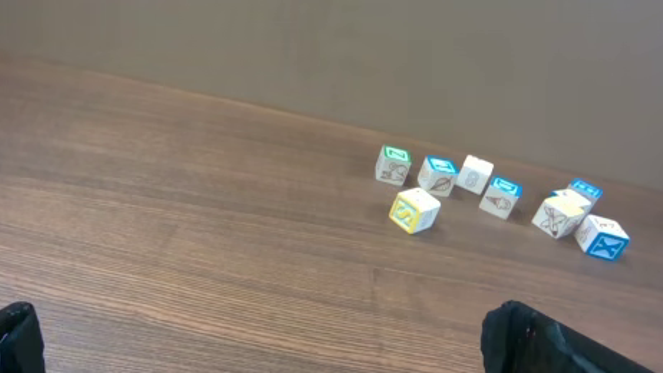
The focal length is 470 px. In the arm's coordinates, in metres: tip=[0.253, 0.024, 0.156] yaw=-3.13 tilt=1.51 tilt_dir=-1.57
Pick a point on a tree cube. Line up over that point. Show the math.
Tree cube: at (415, 210)
Going straight down, the gripper lands: below the picture
Gap right in the picture ≈ 0.161 m
Gap up in the picture ≈ 0.284 m
Picture right, in the arm's axes = (cos(yaw), sin(yaw)) = (cos(-3.13), sin(-3.13)) = (-1.000, -0.012)
Picture up, in the arm's axes = (-sin(yaw), cos(yaw)) = (0.012, -1.000)
Move = gap right × picture right + gap up × picture up = 0.161 × (-1.000, -0.012) + 0.284 × (0.012, -1.000) = (-0.158, -0.286) m
Goal = tip + move = (0.253, 0.024) + (-0.158, -0.286) = (0.095, -0.262) m
Length of the move = √((-0.158)² + (-0.286)²) = 0.327 m
Lined up already (within 0.02 m)? 0.327 ≥ 0.02, so no
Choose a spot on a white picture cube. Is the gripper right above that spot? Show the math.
White picture cube: at (436, 177)
Going straight down, the gripper lands: below the picture
Gap right in the picture ≈ 0.207 m
Gap up in the picture ≈ 0.359 m
Picture right, in the arm's axes = (cos(yaw), sin(yaw)) = (cos(-3.13), sin(-3.13)) = (-1.000, -0.012)
Picture up, in the arm's axes = (-sin(yaw), cos(yaw)) = (0.012, -1.000)
Move = gap right × picture right + gap up × picture up = 0.207 × (-1.000, -0.012) + 0.359 × (0.012, -1.000) = (-0.203, -0.361) m
Goal = tip + move = (0.253, 0.024) + (-0.203, -0.361) = (0.050, -0.337) m
Length of the move = √((-0.203)² + (-0.361)²) = 0.414 m
Lined up (within 0.02 m)? 0.414 ≥ 0.02, so no
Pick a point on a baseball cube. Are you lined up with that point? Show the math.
Baseball cube: at (395, 161)
Going straight down, the gripper lands: below the picture
Gap right in the picture ≈ 0.160 m
Gap up in the picture ≈ 0.368 m
Picture right, in the arm's axes = (cos(yaw), sin(yaw)) = (cos(-3.13), sin(-3.13)) = (-1.000, -0.012)
Picture up, in the arm's axes = (-sin(yaw), cos(yaw)) = (0.012, -1.000)
Move = gap right × picture right + gap up × picture up = 0.160 × (-1.000, -0.012) + 0.368 × (0.012, -1.000) = (-0.156, -0.370) m
Goal = tip + move = (0.253, 0.024) + (-0.156, -0.370) = (0.097, -0.346) m
Length of the move = √((-0.156)² + (-0.370)²) = 0.402 m
Lined up (within 0.02 m)? 0.402 ≥ 0.02, so no
